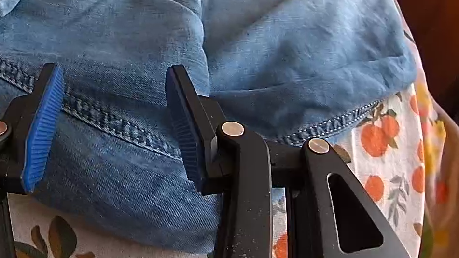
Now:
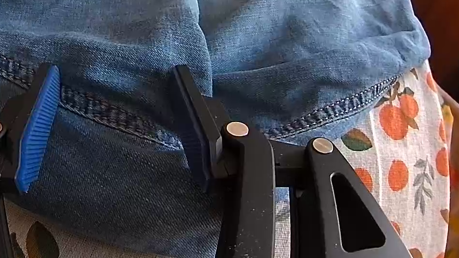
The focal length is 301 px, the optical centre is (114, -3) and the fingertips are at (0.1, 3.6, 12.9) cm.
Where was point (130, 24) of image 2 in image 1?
[141, 42]
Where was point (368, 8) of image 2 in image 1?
[360, 33]
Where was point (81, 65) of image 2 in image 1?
[96, 80]
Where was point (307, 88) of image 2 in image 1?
[294, 110]
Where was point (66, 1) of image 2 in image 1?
[83, 20]
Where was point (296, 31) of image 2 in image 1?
[288, 55]
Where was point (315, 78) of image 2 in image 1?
[302, 102]
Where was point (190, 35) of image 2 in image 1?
[194, 55]
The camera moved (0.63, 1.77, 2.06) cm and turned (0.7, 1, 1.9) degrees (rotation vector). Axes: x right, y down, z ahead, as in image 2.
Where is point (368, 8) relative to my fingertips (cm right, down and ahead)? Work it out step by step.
In image 1: (360, 33)
Lens distortion: too large to triangulate
Depth by eye ≈ 17.3 cm
Right of the camera ≈ 20.0 cm
Down from the camera ≈ 0.9 cm
From the fingertips = (right, down, depth) - fingertips = (20.0, 0.9, 17.3) - (0.1, 3.6, 12.9) = (19.9, -2.7, 4.4) cm
Between the fingers? no
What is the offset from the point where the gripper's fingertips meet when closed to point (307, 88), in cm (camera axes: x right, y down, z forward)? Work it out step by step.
In image 1: (294, 110)
Lens distortion: too large to triangulate
Depth by eye ≈ 12.1 cm
Right of the camera ≈ 9.5 cm
Down from the camera ≈ 4.5 cm
From the fingertips = (right, down, depth) - fingertips = (9.5, 4.5, 12.1) - (0.1, 3.6, 12.9) = (9.4, 0.9, -0.8) cm
Between the fingers? no
